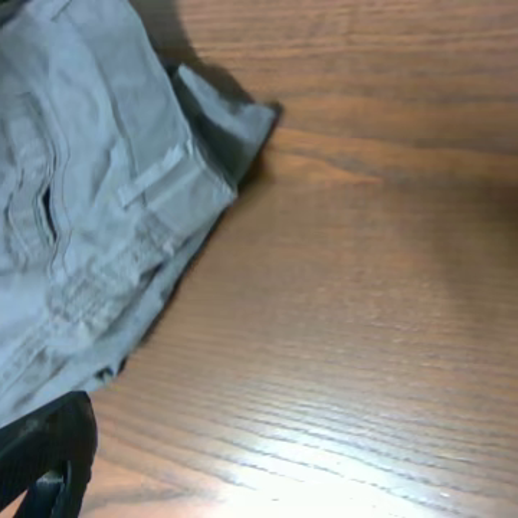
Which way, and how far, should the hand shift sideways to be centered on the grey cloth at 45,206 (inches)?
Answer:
7.1 in left
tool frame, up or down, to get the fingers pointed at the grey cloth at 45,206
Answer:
down
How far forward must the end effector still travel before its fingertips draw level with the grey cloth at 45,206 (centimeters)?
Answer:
21.5 cm
